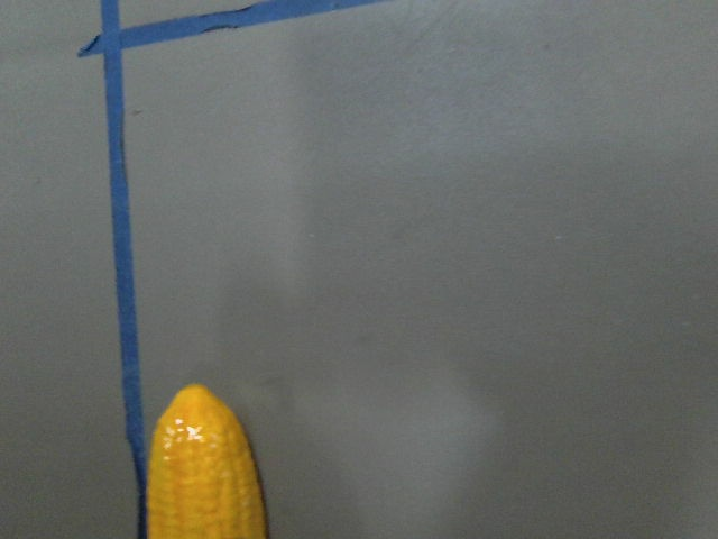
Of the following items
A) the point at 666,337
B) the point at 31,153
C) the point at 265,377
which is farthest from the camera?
the point at 31,153

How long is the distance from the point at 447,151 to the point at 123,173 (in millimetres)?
159

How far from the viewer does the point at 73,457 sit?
26.1 cm

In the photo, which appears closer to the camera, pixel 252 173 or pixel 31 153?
pixel 252 173

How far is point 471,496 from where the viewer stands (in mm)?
225

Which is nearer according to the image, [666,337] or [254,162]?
[666,337]

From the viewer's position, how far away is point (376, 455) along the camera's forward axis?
9.18 inches

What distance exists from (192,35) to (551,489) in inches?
10.46

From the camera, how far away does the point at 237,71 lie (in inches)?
9.78

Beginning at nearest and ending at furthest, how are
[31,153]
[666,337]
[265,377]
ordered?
[666,337], [265,377], [31,153]

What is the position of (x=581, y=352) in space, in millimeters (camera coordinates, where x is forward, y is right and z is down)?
(218, 93, 35)

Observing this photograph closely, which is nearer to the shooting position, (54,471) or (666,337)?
(666,337)

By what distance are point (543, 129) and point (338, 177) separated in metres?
0.092

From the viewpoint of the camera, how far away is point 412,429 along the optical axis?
23.0 cm

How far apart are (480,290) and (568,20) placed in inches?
4.76

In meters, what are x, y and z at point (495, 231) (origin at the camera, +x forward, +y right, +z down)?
(0.225, 0.059, -0.016)

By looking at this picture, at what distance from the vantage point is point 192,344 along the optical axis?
25.0cm

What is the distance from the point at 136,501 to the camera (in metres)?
0.254

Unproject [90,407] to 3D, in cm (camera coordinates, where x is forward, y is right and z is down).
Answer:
(26.0, -13.5, 7.0)

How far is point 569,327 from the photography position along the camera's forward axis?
0.219 meters

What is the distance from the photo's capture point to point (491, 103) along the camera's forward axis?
0.226 meters

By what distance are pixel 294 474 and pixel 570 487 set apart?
12.1 centimetres

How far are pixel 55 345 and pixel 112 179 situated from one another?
9.0 cm
